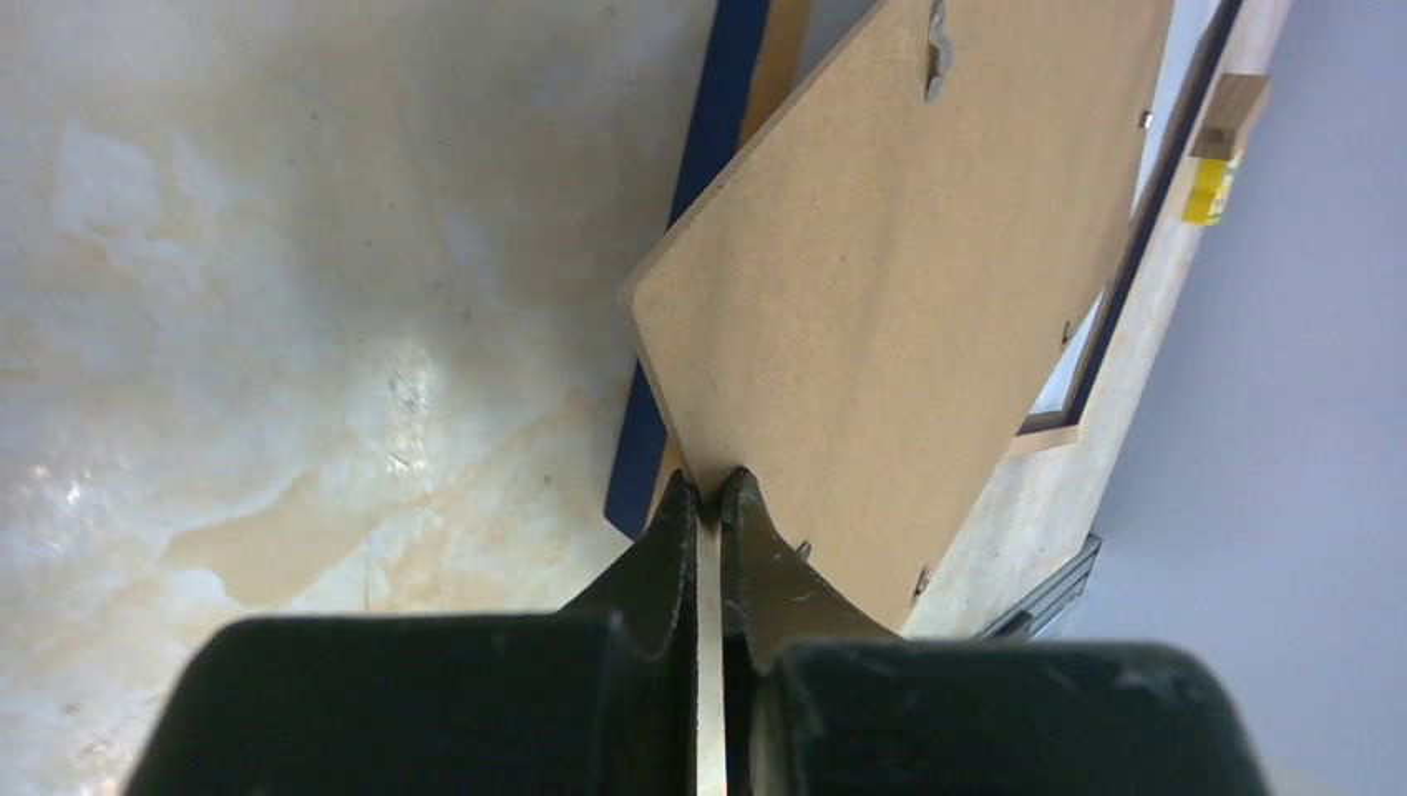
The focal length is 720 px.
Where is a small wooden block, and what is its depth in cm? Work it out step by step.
Pixel: (1243, 90)
Endpoints: (1216, 158), (1249, 75)
Apparent span = √((1249 − 1216)² + (158 − 75)²) = 89 px
Physical span ≈ 6.7 cm
Distance = focal length × physical span / apparent span = 720 × 6.7 / 89 = 54.2 cm
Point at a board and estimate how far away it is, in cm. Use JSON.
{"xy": [856, 294], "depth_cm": 17.0}
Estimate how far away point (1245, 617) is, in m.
0.749
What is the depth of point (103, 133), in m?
0.115
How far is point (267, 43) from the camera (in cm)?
12.6
